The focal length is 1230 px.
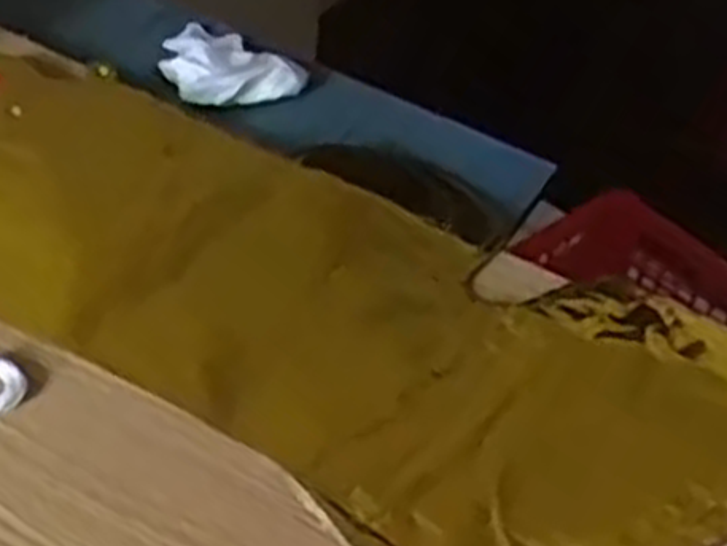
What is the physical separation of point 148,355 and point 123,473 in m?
0.062

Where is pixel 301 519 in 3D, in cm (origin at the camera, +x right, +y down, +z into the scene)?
(-2.3, 9.3, 47.1)

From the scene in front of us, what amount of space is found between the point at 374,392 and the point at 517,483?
0.068 m

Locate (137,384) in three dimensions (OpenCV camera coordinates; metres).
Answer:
(-0.093, 0.046, 0.517)

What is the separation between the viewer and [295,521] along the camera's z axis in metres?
0.470

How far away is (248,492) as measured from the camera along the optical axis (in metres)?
0.478

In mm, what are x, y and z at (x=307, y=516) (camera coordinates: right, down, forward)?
(-21, 91, 471)

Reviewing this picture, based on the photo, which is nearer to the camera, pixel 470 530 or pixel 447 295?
pixel 470 530

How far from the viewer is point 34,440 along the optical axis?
0.492 meters

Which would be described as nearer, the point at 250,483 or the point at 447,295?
the point at 250,483

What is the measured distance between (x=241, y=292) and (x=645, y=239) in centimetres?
56.1

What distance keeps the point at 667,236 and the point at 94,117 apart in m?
0.556

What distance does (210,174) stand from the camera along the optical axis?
0.591 meters

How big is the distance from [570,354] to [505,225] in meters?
0.113

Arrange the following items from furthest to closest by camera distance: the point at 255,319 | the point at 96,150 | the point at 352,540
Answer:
the point at 96,150 → the point at 255,319 → the point at 352,540

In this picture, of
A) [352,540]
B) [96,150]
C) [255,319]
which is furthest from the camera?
[96,150]

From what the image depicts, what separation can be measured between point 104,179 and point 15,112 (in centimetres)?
6.4

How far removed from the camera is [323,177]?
61.3 cm

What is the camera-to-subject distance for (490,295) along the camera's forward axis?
1.847 feet

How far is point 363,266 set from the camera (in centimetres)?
55.6

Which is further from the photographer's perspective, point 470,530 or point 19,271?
point 19,271

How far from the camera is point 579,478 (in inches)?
19.19

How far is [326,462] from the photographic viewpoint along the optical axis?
0.492m
